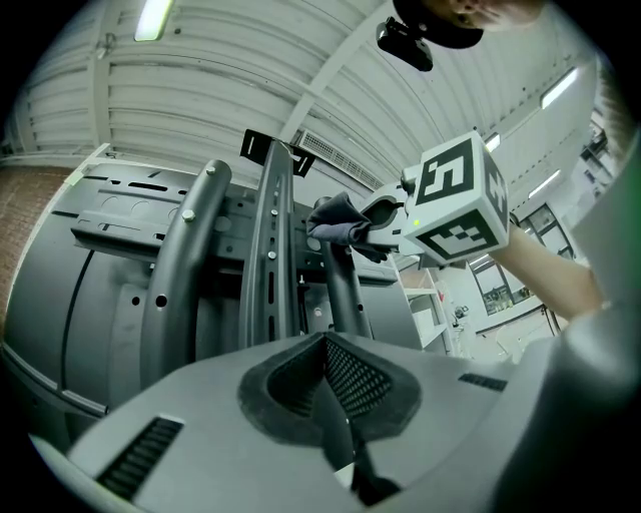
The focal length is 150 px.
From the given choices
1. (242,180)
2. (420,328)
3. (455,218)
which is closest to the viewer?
(455,218)

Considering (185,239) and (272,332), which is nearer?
(185,239)

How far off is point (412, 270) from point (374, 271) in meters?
1.900

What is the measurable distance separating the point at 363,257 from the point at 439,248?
232 mm

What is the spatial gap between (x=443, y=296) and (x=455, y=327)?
140.5 centimetres

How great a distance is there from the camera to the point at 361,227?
183 mm

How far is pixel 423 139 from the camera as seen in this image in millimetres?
1308

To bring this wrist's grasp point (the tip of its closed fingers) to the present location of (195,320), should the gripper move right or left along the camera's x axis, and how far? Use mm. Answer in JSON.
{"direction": "left", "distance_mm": 124}

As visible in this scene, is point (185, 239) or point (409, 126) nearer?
point (185, 239)

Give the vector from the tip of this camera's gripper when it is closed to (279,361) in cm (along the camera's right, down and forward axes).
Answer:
(-2.9, 0.0, -4.3)

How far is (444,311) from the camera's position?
1506 millimetres

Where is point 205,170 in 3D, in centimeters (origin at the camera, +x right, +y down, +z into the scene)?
(-16.6, -12.4, 16.8)

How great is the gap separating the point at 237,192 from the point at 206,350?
403 millimetres

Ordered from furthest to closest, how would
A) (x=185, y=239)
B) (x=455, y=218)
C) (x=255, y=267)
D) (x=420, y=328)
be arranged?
(x=420, y=328) > (x=255, y=267) > (x=185, y=239) > (x=455, y=218)

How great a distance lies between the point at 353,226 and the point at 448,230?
10.5 cm

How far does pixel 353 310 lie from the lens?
0.192 meters

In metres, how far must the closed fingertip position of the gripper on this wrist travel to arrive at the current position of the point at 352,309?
0.090

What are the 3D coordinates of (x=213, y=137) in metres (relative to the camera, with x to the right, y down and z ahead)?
(-1.060, -1.182, 1.071)

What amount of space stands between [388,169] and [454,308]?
4.129m

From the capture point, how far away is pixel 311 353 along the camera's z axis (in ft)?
0.303

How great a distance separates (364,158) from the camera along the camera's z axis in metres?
1.526

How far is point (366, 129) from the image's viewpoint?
124.6 cm

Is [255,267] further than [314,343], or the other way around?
[255,267]

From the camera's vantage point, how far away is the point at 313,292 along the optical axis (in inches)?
11.36

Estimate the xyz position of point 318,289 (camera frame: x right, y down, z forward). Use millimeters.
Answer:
(-5, 64, 299)

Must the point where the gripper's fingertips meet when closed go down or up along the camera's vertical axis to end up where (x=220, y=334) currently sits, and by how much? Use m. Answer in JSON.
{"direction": "down", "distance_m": 0.051}

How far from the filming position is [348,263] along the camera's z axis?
0.228 m
